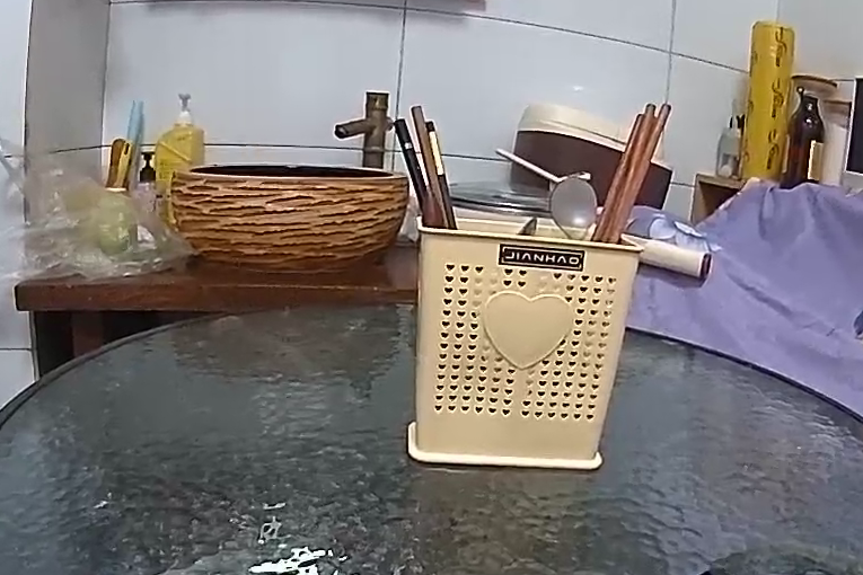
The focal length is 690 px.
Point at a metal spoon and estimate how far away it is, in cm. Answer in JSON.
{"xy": [574, 200], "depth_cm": 46.4}
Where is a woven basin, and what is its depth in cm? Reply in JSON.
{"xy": [236, 214], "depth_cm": 93.6}
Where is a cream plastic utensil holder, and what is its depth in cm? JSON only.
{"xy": [518, 321], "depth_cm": 42.7}
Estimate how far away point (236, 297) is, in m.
0.923
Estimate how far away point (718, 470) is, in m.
0.475
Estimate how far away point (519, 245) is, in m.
0.411
